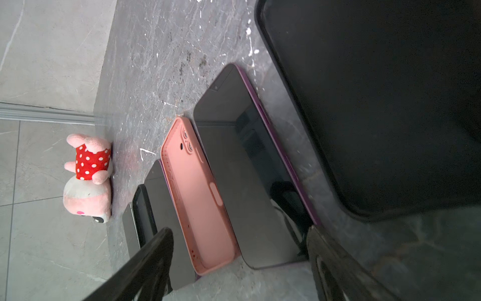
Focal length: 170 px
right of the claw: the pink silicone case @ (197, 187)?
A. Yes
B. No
B. No
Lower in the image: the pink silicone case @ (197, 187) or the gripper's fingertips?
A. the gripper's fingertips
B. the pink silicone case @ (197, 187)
A. the gripper's fingertips
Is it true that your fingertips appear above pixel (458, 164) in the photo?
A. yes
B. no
B. no
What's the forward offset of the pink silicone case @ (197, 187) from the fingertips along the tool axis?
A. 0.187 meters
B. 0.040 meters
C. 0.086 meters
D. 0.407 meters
C. 0.086 meters
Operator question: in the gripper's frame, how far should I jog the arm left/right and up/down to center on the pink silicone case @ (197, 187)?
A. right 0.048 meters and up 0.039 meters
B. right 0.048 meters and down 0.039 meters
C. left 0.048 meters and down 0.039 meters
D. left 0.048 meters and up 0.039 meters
C. left 0.048 meters and down 0.039 meters
